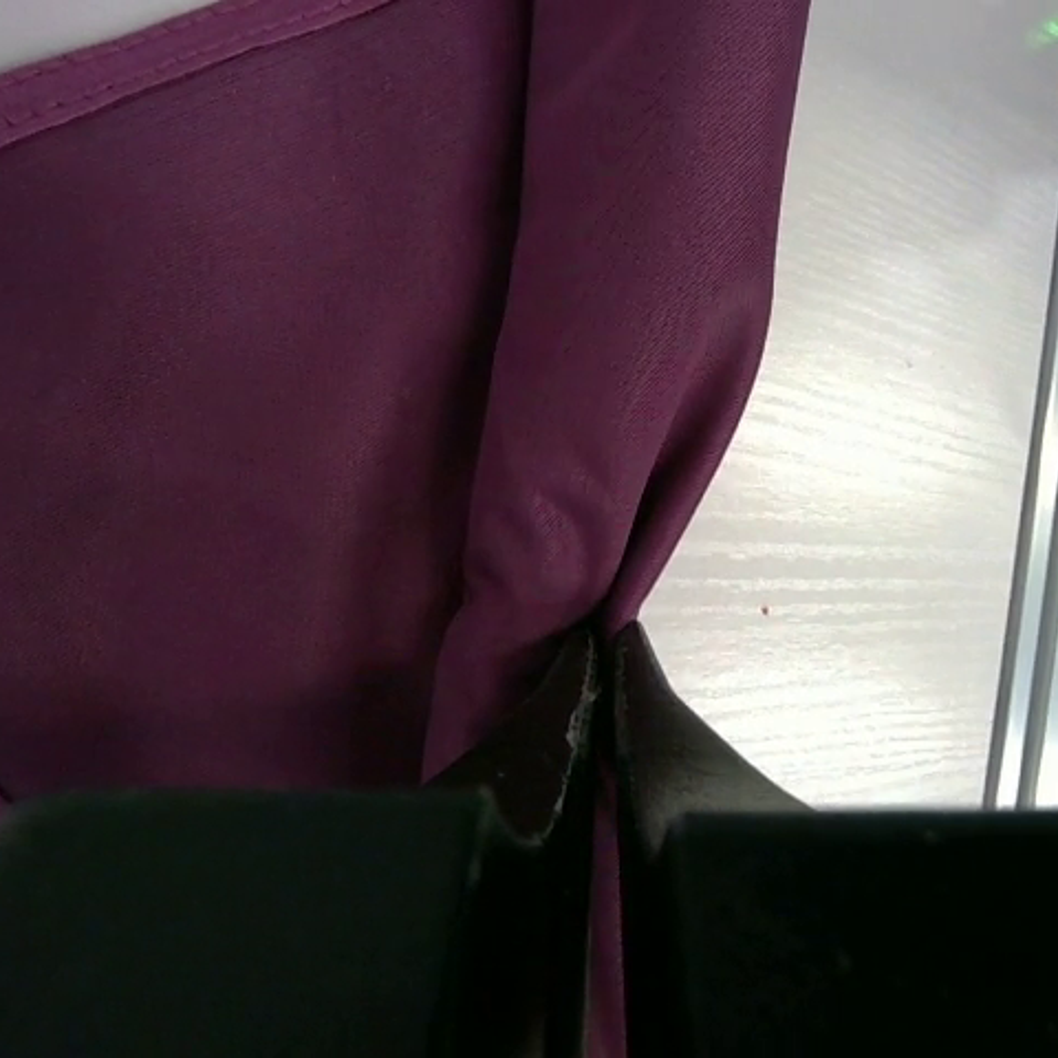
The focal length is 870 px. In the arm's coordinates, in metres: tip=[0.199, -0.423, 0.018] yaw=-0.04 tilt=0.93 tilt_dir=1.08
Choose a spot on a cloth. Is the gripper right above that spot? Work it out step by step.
Cloth: at (329, 325)
Where the gripper would land: (566, 630)
Error right in the image ≈ -0.042 m
Error up in the image ≈ 0.052 m
Image right, in the arm's axes = (cos(yaw), sin(yaw)) = (cos(-0.04), sin(-0.04)) = (0.999, -0.040)
Image up, in the arm's axes = (-sin(yaw), cos(yaw)) = (0.040, 0.999)
Move = error right × image right + error up × image up = -0.042 × (0.999, -0.040) + 0.052 × (0.040, 0.999) = (-0.040, 0.054) m
Goal = tip + move = (0.199, -0.423) + (-0.040, 0.054) = (0.159, -0.369) m
Length of the move = √((-0.040)² + 0.054²) = 0.067 m
Lined up (within 0.02 m)? 0.067 ≥ 0.02, so no
